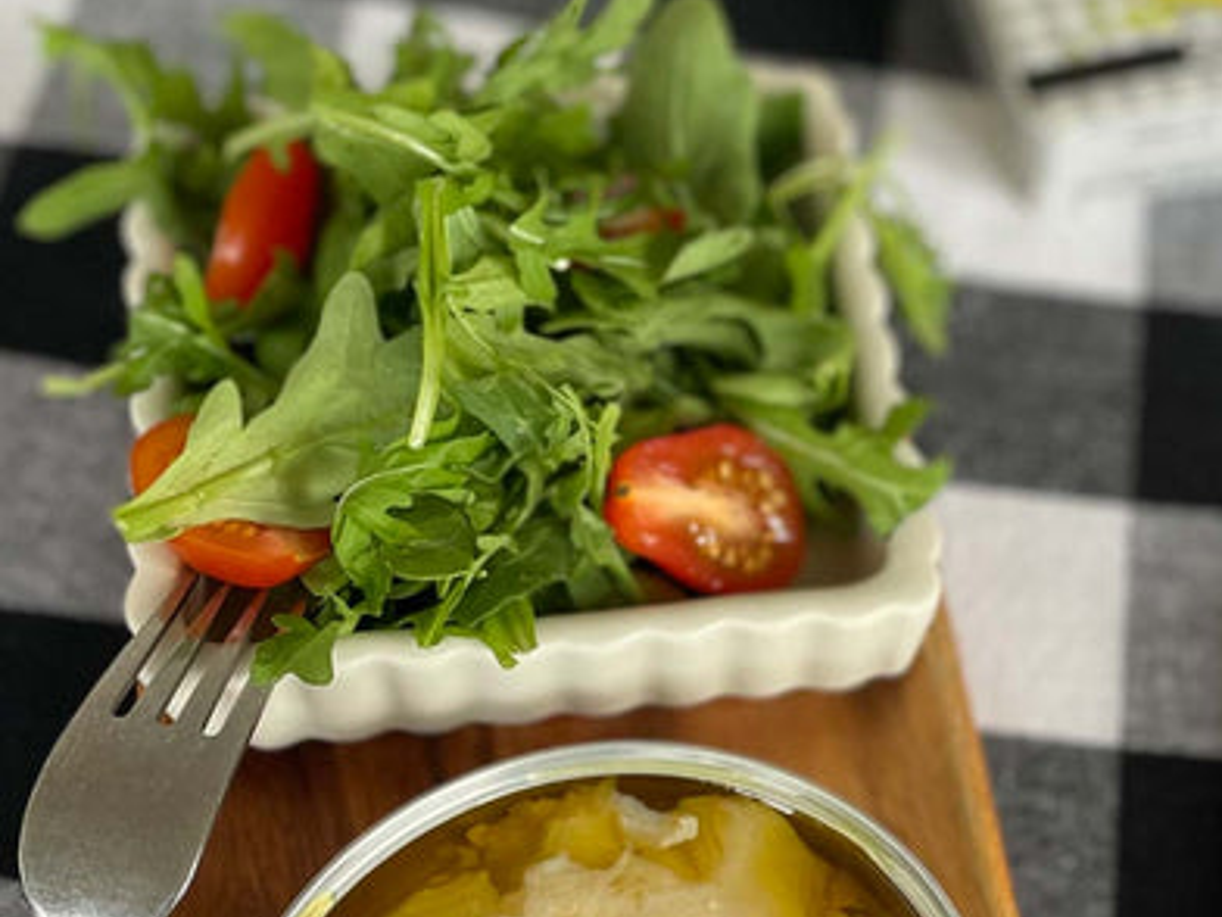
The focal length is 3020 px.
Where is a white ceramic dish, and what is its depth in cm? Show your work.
Pixel: (649, 640)
Opposite edges: (132, 628), (924, 509)
Apparent size = √((924 − 132)² + (628 − 509)²) = 801 px
Actual size ≈ 9.7 cm
Distance = focal length × actual size / apparent size = 3020 × 9.7 / 801 = 36.6 cm
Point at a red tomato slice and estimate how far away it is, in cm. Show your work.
Pixel: (226, 538)
Opposite edges: (132, 444), (288, 578)
Apparent size = √((288 − 132)² + (578 − 444)²) = 206 px
Actual size ≈ 2.4 cm
Distance = focal length × actual size / apparent size = 3020 × 2.4 / 206 = 35.2 cm
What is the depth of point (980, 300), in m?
0.448
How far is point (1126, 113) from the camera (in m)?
0.441
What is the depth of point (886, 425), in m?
0.373
